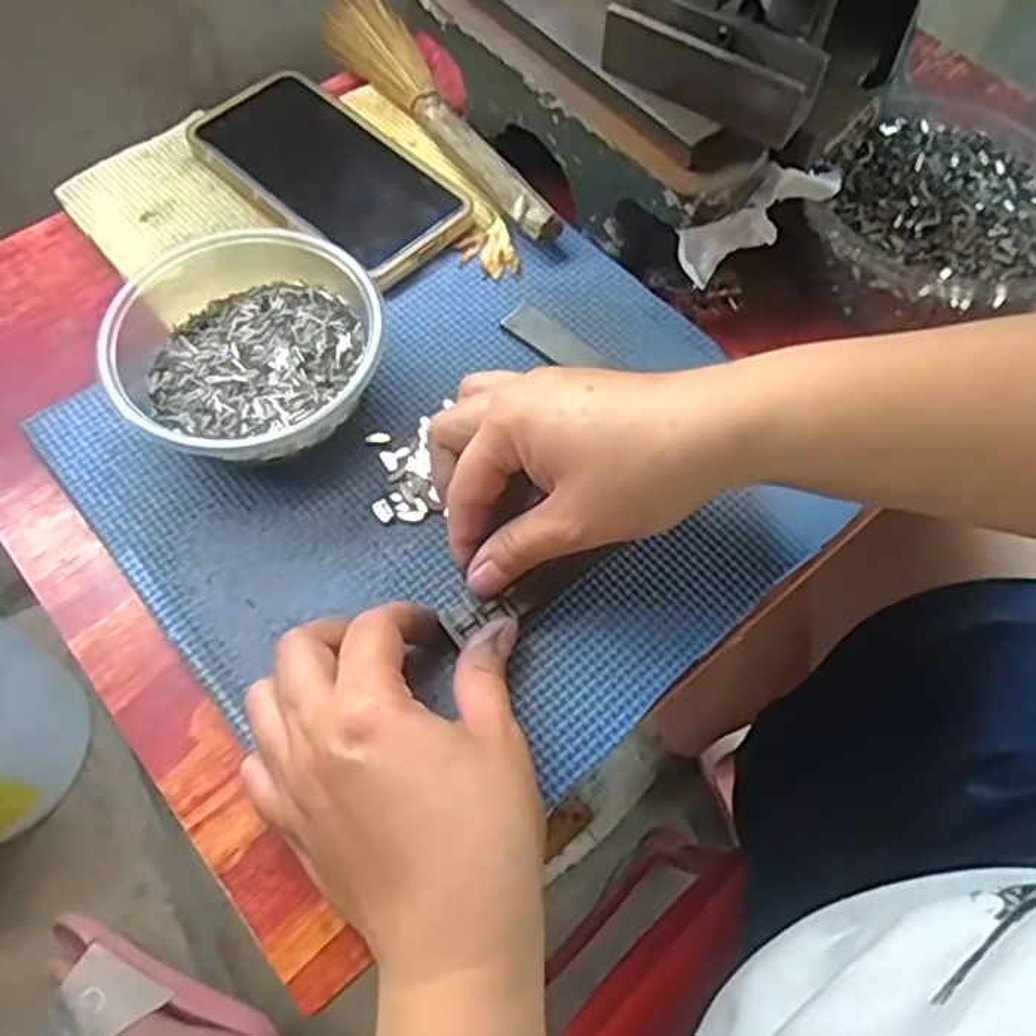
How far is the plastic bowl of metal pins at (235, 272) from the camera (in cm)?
36.8
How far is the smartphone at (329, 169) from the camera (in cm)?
44.1
